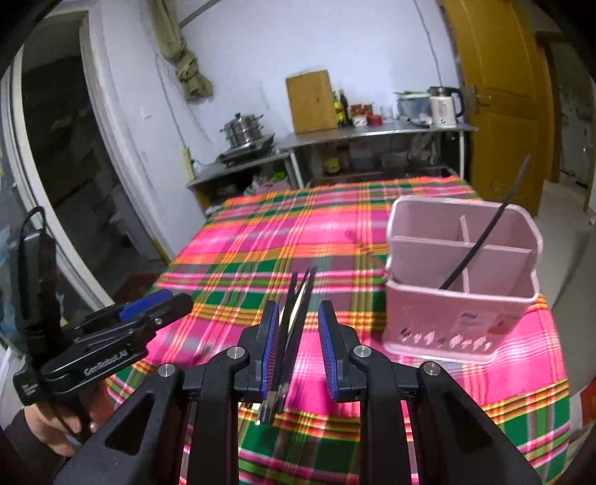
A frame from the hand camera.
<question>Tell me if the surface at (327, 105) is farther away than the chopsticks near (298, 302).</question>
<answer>yes</answer>
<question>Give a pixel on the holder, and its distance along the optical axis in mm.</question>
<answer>(462, 295), 138 millimeters</answer>
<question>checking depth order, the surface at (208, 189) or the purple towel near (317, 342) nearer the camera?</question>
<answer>no purple towel visible</answer>
